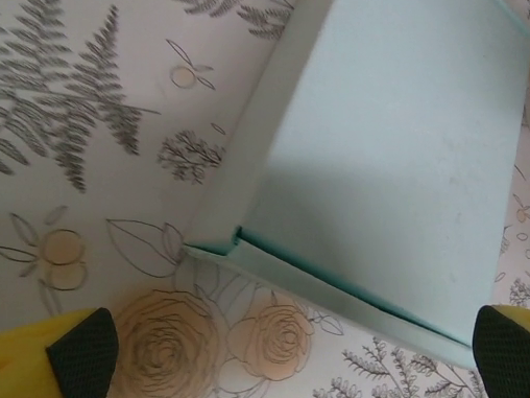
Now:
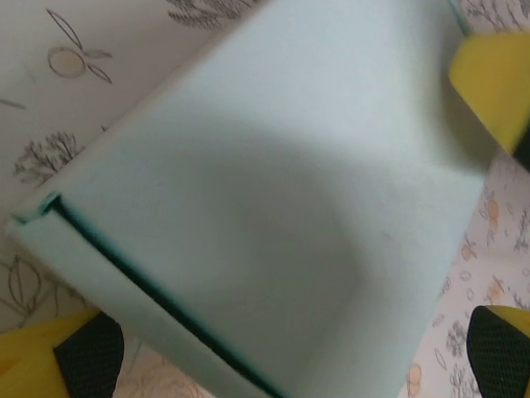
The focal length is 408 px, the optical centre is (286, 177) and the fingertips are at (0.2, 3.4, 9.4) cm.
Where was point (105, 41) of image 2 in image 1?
[207, 57]
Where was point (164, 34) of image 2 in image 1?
[247, 47]
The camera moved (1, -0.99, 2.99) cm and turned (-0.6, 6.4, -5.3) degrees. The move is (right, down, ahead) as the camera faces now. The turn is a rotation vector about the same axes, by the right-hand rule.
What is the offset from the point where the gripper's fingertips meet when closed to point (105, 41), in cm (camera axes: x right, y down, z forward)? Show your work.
Match in image 1: (207, 57)
Lens distortion: small
With the camera's turn undone = (207, 57) rotated by (0.6, -6.4, 5.3) degrees = (170, 40)
Parallax in x = 170 - 105 = 65 px
Pixels from centre = 170 - 286 = -116 px
Depth = (focal length × move right - pixels from centre × move ahead) / parallax = (408 × 1 - (-116) × 2.99) / 65 = (408 - (-346.84)) / 65 = 754.84 / 65 = 11.6 cm
Right of the camera = (x - centre x) × depth / focal length = (105 - 286) × 11.6 / 408 = -5.1 cm
Down from the camera = (y - centre y) × depth / focal length = (41 - 177) × 11.6 / 408 = -3.9 cm
Offset = (right, down, depth) - fingertips = (-5.1, -3.9, 11.6) - (0.2, 3.4, 9.4) = (-5.3, -7.3, 2.2) cm
Is that point where the fingertips would close? no
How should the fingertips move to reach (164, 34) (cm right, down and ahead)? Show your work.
Match in image 1: (247, 47)
Lens distortion: small
With the camera's turn undone = (247, 47) rotated by (0.6, -6.4, 5.3) degrees = (213, 35)
Parallax in x = 213 - 164 = 49 px
Pixels from centre = 213 - 286 = -73 px
Depth = (focal length × move right - pixels from centre × move ahead) / parallax = (408 × 1 - (-73) × 2.99) / 49 = (408 - (-218.27)) / 49 = 626.27 / 49 = 12.8 cm
Right of the camera = (x - centre x) × depth / focal length = (164 - 286) × 12.8 / 408 = -3.8 cm
Down from the camera = (y - centre y) × depth / focal length = (34 - 177) × 12.8 / 408 = -4.5 cm
Offset = (right, down, depth) - fingertips = (-3.8, -4.5, 12.8) - (0.2, 3.4, 9.4) = (-4.0, -7.9, 3.4) cm
Is that point where the fingertips would close? no
